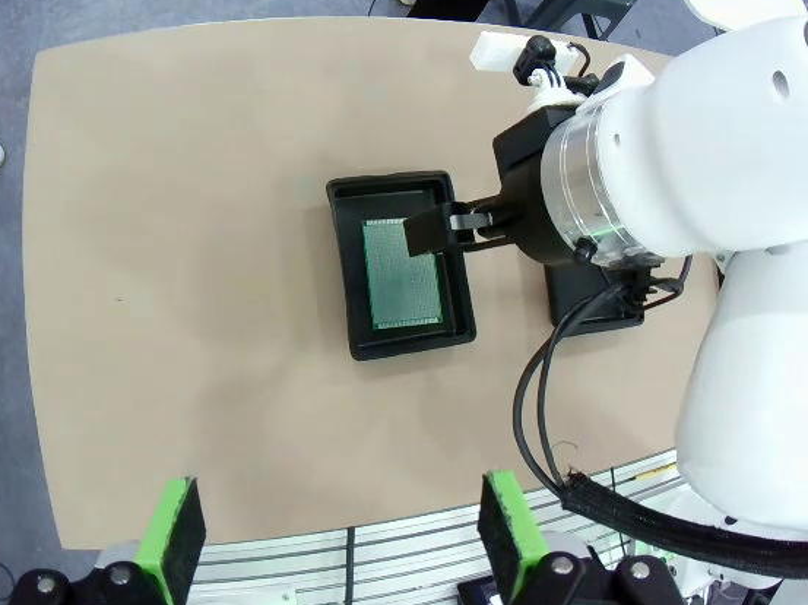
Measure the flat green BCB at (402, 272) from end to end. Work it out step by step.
True size ≈ 11.8 cm
Endpoints: (397, 220), (408, 326)
Size in the image = √((408 − 397)² + (326 − 220)²) = 107 px
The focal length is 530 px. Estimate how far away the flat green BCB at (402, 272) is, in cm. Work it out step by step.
Distance = focal length × true size ÷ size in the image = 530 × 11.8 ÷ 107 = 58.4 cm
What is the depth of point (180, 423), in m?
0.533
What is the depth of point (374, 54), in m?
0.574
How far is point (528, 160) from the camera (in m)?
0.284
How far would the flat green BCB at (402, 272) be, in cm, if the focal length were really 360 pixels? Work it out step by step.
Distance = focal length × true size ÷ size in the image = 360 × 11.8 ÷ 107 = 39.7 cm
